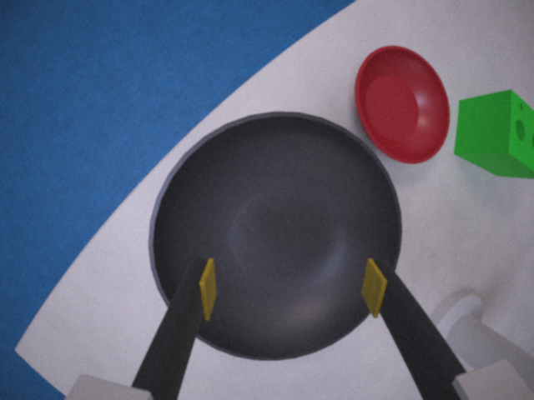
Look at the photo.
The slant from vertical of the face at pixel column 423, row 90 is 48°.
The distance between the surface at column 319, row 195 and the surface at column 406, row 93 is 119 mm.
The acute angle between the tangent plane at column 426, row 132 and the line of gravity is 47°.
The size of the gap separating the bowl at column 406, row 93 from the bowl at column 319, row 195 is 15 mm.
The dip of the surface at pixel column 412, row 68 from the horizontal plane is 48°.
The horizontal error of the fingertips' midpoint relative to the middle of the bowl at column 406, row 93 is 147 mm.
